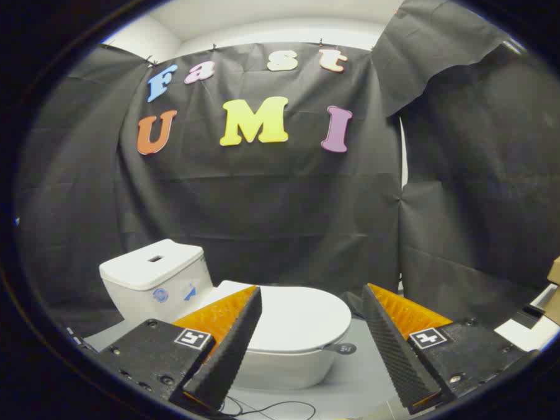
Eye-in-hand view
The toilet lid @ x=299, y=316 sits 488 mm from the camera.
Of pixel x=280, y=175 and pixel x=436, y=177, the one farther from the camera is pixel x=280, y=175.
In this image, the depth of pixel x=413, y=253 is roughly 869 mm.
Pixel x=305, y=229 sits 1165 mm from the camera.
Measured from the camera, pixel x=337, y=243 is 1165 mm away.
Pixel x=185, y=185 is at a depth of 1127 mm.
